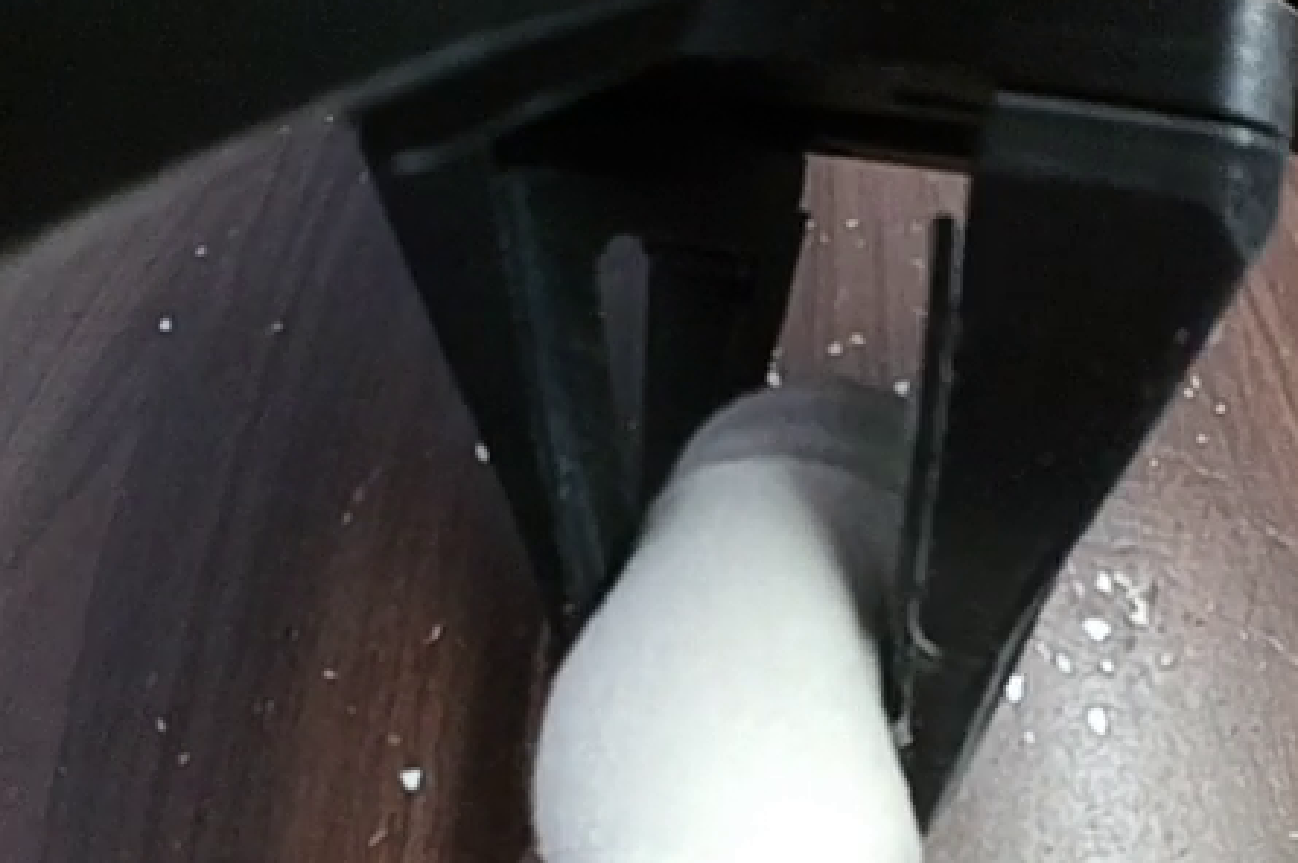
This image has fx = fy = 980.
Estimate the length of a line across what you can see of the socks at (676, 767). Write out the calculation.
True span ≈ 3.3 cm
Opposite edges: (534, 771), (898, 763)
Span in the image = √((898 − 534)² + (771 − 763)²) = 364 px
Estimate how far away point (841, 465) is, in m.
0.099
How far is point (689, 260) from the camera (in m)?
0.130
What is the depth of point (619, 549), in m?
0.112
